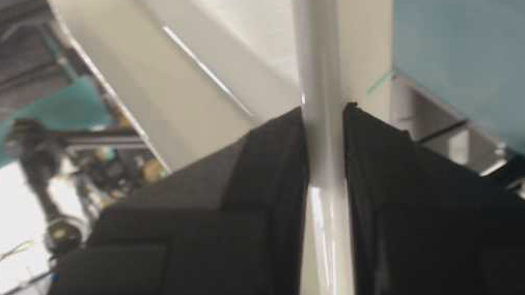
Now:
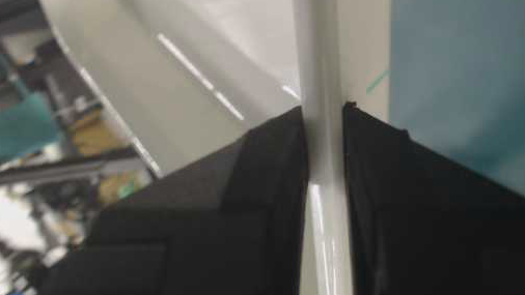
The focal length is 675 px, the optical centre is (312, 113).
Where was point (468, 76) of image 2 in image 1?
out of view
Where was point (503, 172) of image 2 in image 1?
out of view
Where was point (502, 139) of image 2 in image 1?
out of view
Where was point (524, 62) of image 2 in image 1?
out of view
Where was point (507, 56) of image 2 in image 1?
out of view
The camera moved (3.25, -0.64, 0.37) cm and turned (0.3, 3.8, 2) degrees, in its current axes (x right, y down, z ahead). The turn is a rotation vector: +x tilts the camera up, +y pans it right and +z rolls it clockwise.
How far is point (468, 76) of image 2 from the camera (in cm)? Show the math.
Match in image 1: out of view, so can't triangulate
Depth ≈ 49.9 cm
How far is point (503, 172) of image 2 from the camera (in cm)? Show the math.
Match in image 1: out of view, so can't triangulate
Depth ≈ 51.4 cm
